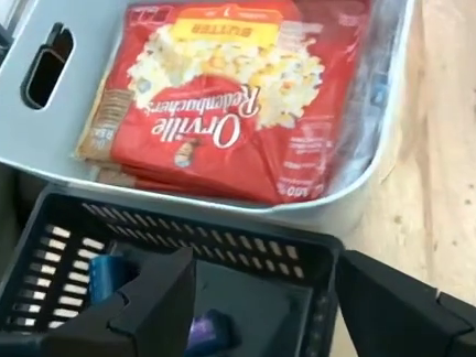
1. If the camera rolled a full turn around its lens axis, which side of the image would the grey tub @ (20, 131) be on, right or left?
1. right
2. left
2. left
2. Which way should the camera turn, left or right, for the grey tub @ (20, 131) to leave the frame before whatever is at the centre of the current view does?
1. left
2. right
2. right
